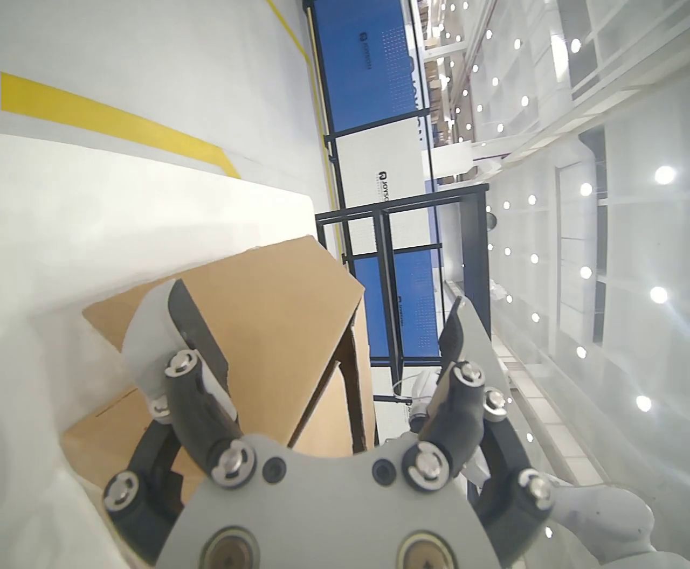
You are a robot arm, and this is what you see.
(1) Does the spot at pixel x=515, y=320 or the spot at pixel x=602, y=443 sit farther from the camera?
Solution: The spot at pixel x=515, y=320.
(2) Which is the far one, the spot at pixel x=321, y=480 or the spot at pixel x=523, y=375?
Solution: The spot at pixel x=523, y=375.
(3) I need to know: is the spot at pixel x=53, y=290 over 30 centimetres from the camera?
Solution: No.
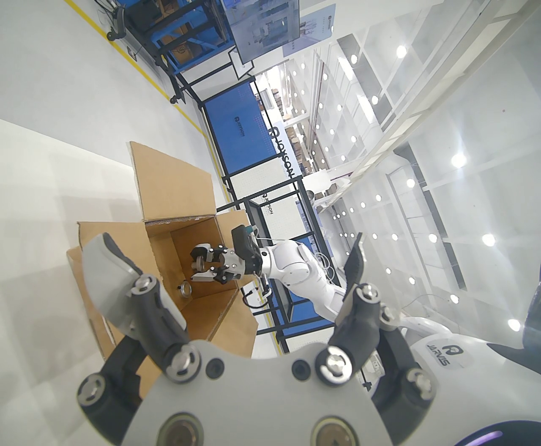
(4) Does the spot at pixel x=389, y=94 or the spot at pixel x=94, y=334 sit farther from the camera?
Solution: The spot at pixel x=389, y=94.
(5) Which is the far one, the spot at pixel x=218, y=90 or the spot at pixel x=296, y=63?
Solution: The spot at pixel x=296, y=63.
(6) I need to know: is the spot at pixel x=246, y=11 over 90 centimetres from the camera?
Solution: Yes.
